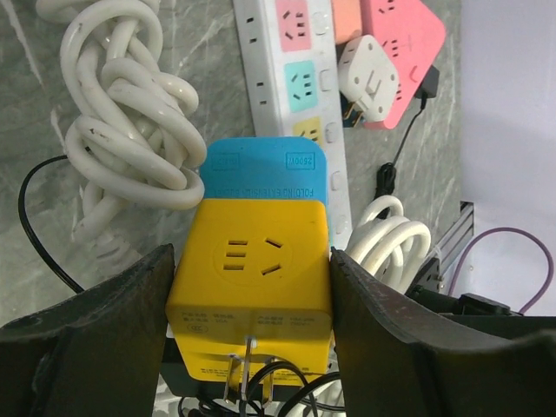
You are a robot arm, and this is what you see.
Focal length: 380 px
Looking through the camera, the spot at pixel (501, 205) is about 0.695 meters away.
Along the camera's viewing axis, the spot at pixel (213, 86) is 0.258 meters out.
The spot at pixel (400, 279) lies at roughly 0.208 meters from the camera.
